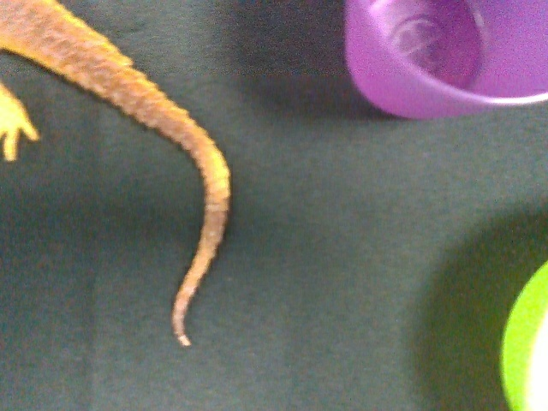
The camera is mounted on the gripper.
how far between the spot at pixel [26, 102] and the purple cup seen at [437, 51]
A rough figure will do. Tell me briefly.
Answer: About 165 mm, straight-line.
depth of the spot at pixel [93, 378]
A rough figure will do. Tell me briefly.
Answer: About 212 mm from the camera.
Calculate the distance from the spot at pixel [93, 378] to the spot at pixel [253, 95]. A rough figure will do. Tell me briefly.
Answer: About 131 mm apart.
The purple cup seen at [437, 51] is how far from the camera? A rough figure will do. Tell me briefly.
Answer: Around 206 mm.
how about the spot at pixel [404, 68], is it farther than 50 mm from the camera
Answer: yes
Say how far the spot at pixel [309, 300] is from the spot at pixel [135, 345]. A rough figure will do. Tell me briefly.
Answer: I get 73 mm.
Looking at this photo, what's the depth of the spot at pixel [135, 345]? A rough figure will do. Tell me briefly.
Answer: About 212 mm.
